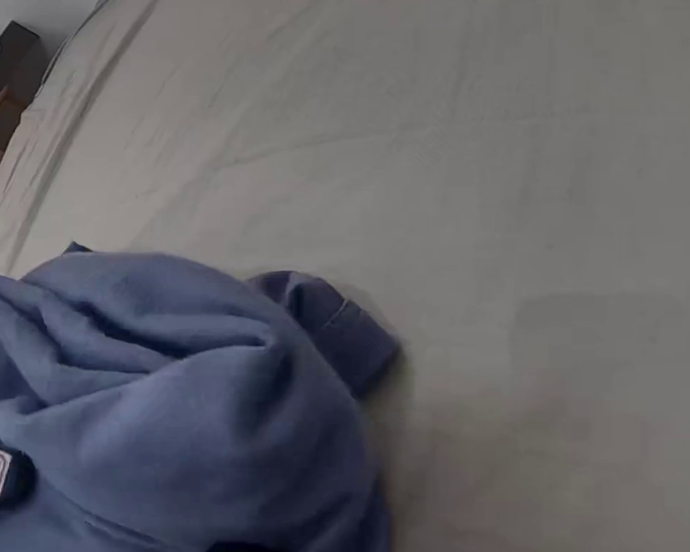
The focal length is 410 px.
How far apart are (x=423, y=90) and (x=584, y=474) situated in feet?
0.392

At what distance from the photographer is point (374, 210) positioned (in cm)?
12.2

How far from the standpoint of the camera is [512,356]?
0.087 meters

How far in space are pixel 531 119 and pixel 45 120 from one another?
2.334 ft

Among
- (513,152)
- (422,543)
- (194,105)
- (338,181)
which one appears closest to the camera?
(422,543)

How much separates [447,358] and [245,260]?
7.8 centimetres

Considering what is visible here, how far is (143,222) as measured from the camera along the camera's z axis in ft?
0.622

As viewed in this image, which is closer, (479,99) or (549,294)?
(549,294)

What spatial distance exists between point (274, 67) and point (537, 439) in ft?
0.616

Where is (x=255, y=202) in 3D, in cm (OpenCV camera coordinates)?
(-3.2, -2.8, 15.0)

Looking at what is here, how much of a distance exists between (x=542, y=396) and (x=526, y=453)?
0.48 inches

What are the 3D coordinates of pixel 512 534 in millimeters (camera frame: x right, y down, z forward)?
(39, 51, 71)

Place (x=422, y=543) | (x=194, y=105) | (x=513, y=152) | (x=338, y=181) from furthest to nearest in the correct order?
1. (x=194, y=105)
2. (x=338, y=181)
3. (x=513, y=152)
4. (x=422, y=543)

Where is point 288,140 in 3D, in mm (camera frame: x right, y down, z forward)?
(-19, -53, 156)

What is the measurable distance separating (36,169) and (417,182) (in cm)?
50.7

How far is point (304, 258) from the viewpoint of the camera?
0.127m

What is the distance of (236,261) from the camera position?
5.60 inches

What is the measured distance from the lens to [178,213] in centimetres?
17.5

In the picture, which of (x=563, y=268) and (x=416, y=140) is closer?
(x=563, y=268)

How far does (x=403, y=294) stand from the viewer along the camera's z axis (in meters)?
0.106

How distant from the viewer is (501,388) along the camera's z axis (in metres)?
0.085

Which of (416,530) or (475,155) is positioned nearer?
(416,530)

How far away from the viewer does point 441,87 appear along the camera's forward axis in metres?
0.130
